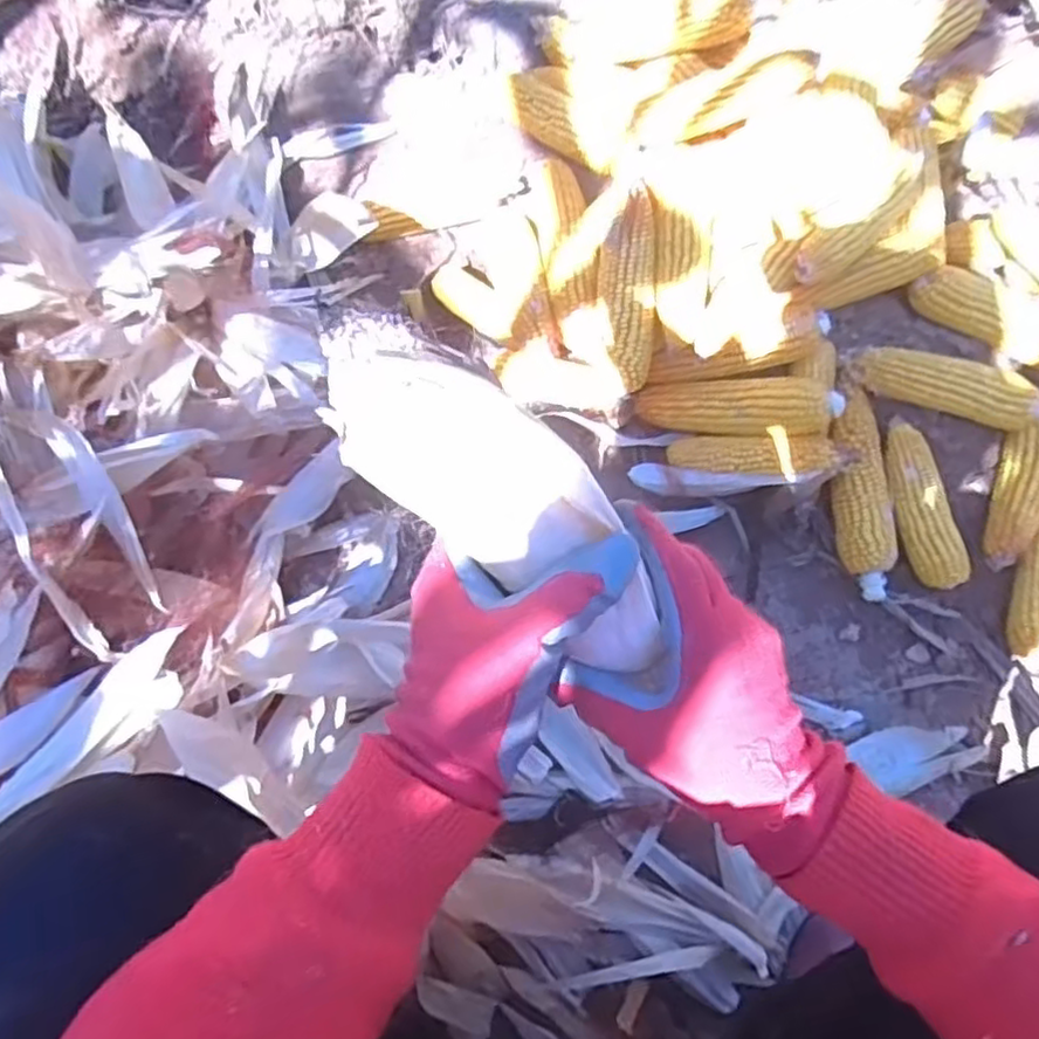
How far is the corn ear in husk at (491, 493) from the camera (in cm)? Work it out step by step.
Edges: (321, 340), (660, 626)
Real size ≈ 17.2 cm
Size in pixels = √((660 − 321)² + (626 − 340)²) = 444 px
Focal length ≈ 770 px
Distance = focal length × real size ÷ size in pixels = 770 × 17.2 ÷ 444 = 29.8 cm
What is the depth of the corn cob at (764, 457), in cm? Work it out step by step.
Edges: (665, 450), (841, 456)
Real size ≈ 17.3 cm
Size in pixels = √((841 − 665)² + (456 − 450)²) = 176 px
Distance = focal length × real size ÷ size in pixels = 770 × 17.3 ÷ 176 = 75.7 cm
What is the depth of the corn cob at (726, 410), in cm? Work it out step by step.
Edges: (633, 406), (843, 406)
Real size ≈ 20.7 cm
Size in pixels = 843 − 633 = 210 px
Distance = focal length × real size ÷ size in pixels = 770 × 20.7 ÷ 210 = 75.9 cm
